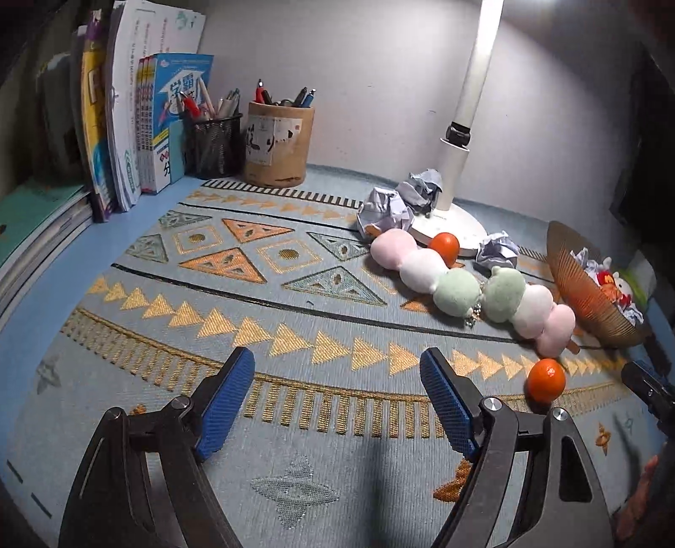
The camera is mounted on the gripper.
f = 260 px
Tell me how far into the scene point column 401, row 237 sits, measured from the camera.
24.5 cm

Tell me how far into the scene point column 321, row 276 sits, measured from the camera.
22.9 cm

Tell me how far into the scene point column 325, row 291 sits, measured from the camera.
21.5 cm

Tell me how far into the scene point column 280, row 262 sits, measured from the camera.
23.3 cm

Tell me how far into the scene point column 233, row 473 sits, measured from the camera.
10.1 cm

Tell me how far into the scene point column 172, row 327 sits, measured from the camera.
16.0 cm

